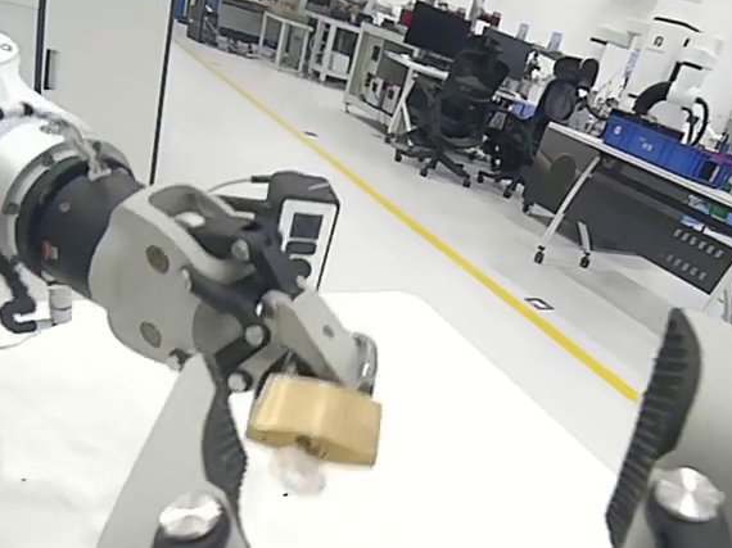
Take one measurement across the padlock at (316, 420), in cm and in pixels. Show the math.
Actual size: about 2.7 cm
Edge pixels: (307, 455), (328, 381)
Size in the image = sqrt((328 - 307)^2 + (455 - 381)^2) = 77 px
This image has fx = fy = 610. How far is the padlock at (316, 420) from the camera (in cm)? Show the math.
Depth = focal length * actual size / size in the image = 610 * 2.7 / 77 = 21.4 cm
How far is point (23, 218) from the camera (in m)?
0.258
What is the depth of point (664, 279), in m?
4.146
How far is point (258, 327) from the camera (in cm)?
25.1
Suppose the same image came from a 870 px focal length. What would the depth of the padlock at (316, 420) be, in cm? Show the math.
Depth = focal length * actual size / size in the image = 870 * 2.7 / 77 = 30.5 cm
